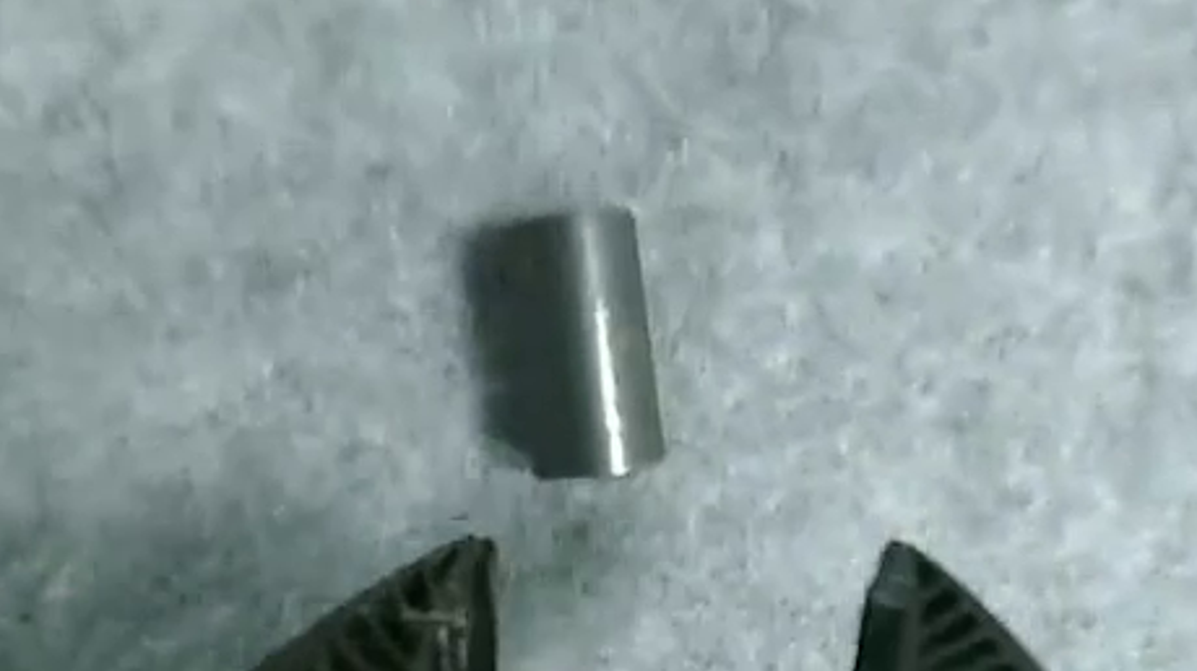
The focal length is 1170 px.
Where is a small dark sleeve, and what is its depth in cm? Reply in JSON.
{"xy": [565, 342], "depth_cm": 14.8}
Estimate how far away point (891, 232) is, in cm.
16.2
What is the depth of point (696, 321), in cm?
16.1
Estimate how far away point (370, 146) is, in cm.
16.1
